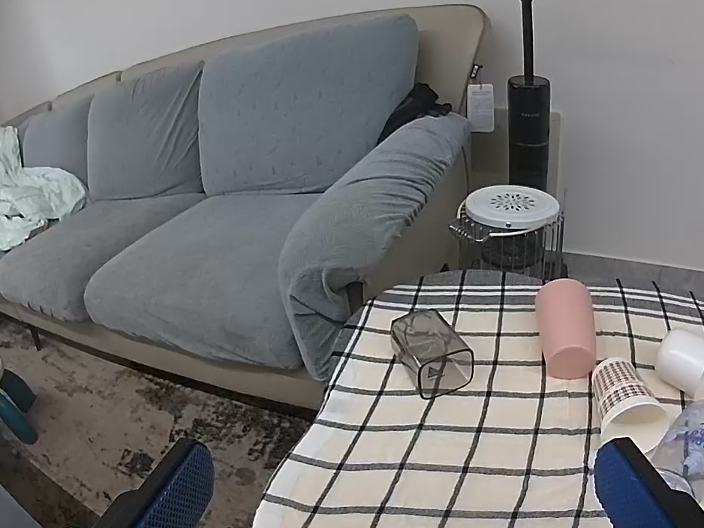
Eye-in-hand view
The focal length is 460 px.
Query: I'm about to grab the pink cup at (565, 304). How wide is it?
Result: 65 mm.
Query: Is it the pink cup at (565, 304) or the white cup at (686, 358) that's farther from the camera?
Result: The pink cup.
